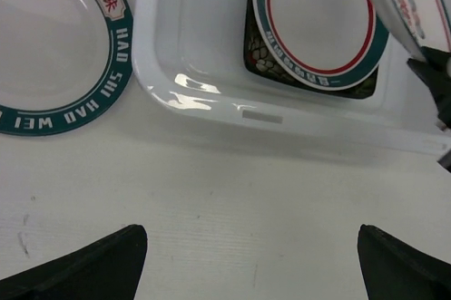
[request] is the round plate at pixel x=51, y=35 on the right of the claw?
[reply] No.
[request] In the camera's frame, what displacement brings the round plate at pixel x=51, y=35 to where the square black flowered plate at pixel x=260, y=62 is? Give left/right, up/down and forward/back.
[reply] Right 20.5 cm, down 0.6 cm, forward 6.1 cm.
